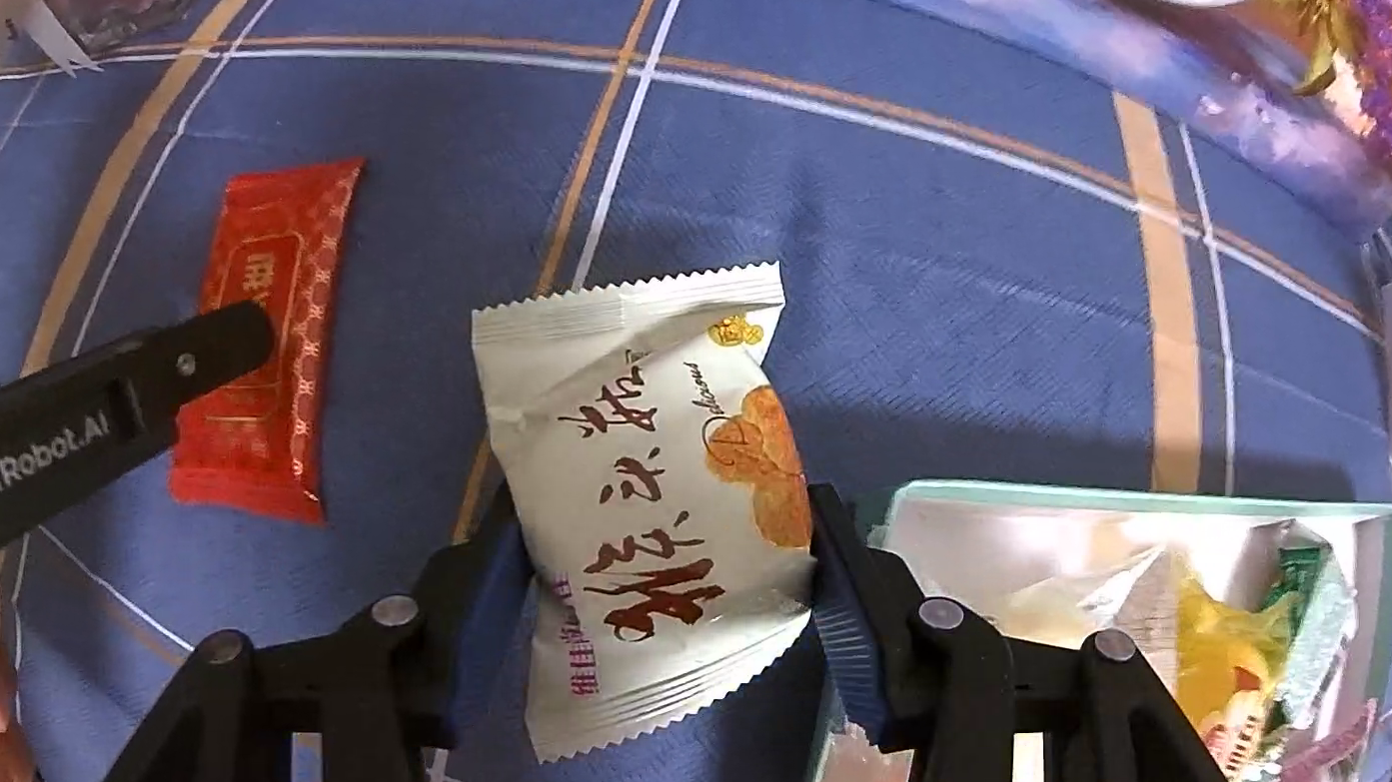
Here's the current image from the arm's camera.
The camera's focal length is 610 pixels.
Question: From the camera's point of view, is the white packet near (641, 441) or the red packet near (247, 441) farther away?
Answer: red packet

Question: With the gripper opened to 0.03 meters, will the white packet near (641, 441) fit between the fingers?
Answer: No.

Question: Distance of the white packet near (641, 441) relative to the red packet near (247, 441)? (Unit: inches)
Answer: 4.8

